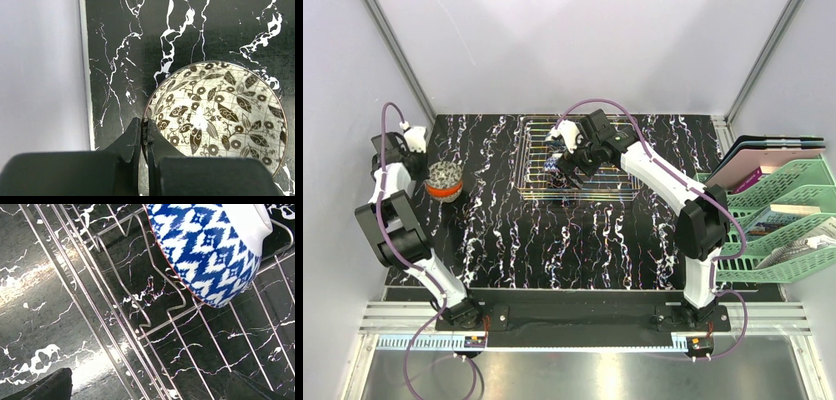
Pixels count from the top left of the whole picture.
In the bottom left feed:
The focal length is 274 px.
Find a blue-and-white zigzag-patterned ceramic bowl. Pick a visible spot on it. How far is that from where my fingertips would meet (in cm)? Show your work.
Where the fingertips would meet: pixel (146, 377), depth ≈ 14.9 cm
Blue-and-white zigzag-patterned ceramic bowl: pixel (202, 235), depth ≈ 17.4 cm
Ahead = object depth − fingertip depth = 17.4 − 14.9 = 2.5 cm
Right of the fingertips ≈ 3.6 cm
Down from the fingertips ≈ -8.8 cm
Straight-line distance = √(ahead² + right² + down²) = √(2.5² + 3.6² + (-8.8)²) = 9.8 cm
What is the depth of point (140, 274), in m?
0.296
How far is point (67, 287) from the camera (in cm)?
29.6
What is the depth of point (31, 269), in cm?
29.3
